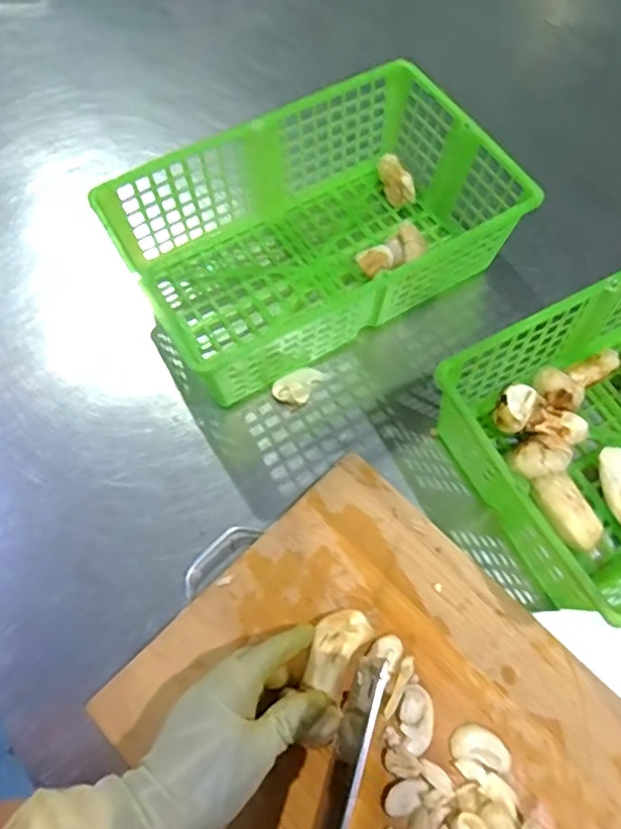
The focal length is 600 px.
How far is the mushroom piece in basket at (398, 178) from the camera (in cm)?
63.2
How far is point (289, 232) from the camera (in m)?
0.515
